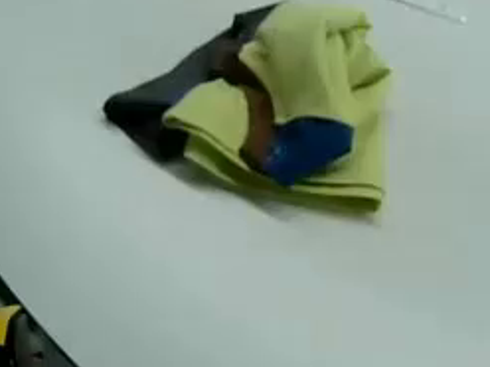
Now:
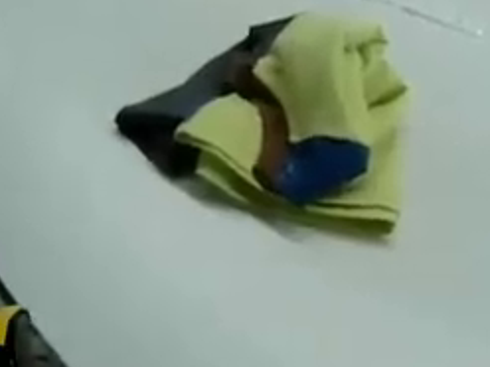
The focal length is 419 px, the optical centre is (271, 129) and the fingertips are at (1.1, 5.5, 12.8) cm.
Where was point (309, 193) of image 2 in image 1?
[295, 173]
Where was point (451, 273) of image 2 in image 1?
[438, 251]
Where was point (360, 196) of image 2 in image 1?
[345, 175]
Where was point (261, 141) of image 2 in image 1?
[248, 124]
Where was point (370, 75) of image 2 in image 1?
[353, 60]
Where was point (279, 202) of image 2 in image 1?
[266, 182]
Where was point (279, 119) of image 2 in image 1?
[265, 103]
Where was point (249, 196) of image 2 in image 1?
[237, 177]
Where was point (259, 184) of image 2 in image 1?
[247, 165]
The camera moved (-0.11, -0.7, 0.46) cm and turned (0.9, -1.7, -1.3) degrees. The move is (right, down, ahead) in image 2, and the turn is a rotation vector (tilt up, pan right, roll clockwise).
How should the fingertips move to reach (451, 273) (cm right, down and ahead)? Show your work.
In image 1: (438, 251)
Lens distortion: too large to triangulate
Depth ~ 23.7 cm
Right of the camera ~ 11.4 cm
Down from the camera ~ 9.1 cm
Offset = (right, down, depth) - fingertips = (11.4, 9.1, 23.7) - (1.1, 5.5, 12.8) = (10.3, 3.6, 10.9) cm
Is that point where the fingertips would close? no
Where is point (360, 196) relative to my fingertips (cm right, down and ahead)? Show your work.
In image 1: (345, 175)
Lens distortion: too large to triangulate
Depth ~ 26.7 cm
Right of the camera = (x - centre x) * depth / focal length = (360 - 271) * 26.7 / 419 = 5.7 cm
Down from the camera = (y - centre y) * depth / focal length = (196 - 129) * 26.7 / 419 = 4.3 cm
Offset = (right, down, depth) - fingertips = (5.7, 4.3, 26.7) - (1.1, 5.5, 12.8) = (4.6, -1.2, 13.9) cm
Is that point where the fingertips would close? no
